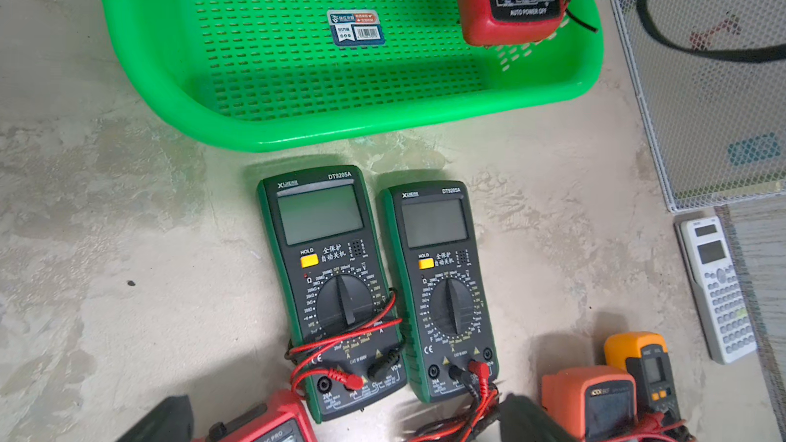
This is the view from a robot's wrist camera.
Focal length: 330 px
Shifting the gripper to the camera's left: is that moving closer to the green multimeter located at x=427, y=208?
No.

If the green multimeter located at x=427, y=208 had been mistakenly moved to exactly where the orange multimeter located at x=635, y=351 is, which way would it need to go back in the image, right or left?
Left.

